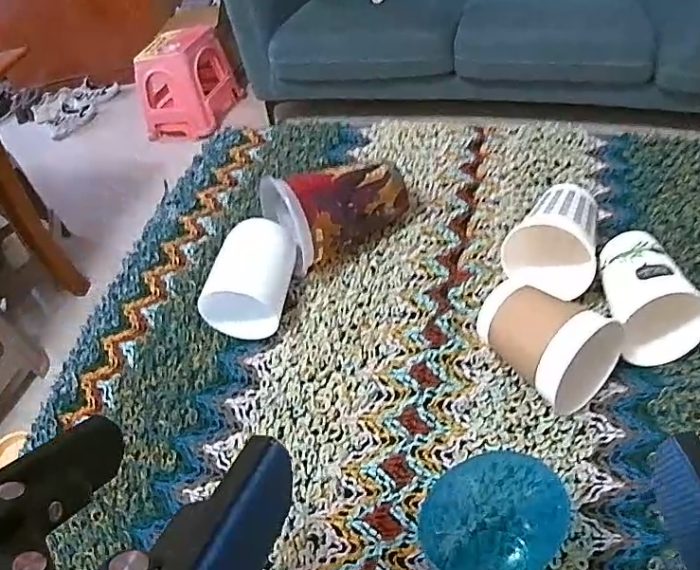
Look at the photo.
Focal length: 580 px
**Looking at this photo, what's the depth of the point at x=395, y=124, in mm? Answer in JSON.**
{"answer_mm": 652}

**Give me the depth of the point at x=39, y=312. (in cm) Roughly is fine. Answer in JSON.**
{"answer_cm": 159}

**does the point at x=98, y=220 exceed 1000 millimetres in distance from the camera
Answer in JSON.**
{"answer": true}

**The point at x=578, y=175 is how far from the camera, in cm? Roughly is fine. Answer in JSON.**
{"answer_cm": 54}

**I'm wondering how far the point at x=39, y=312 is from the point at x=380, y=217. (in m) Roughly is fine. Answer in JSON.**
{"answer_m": 1.47}

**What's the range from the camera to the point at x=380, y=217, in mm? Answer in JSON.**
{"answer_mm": 499}

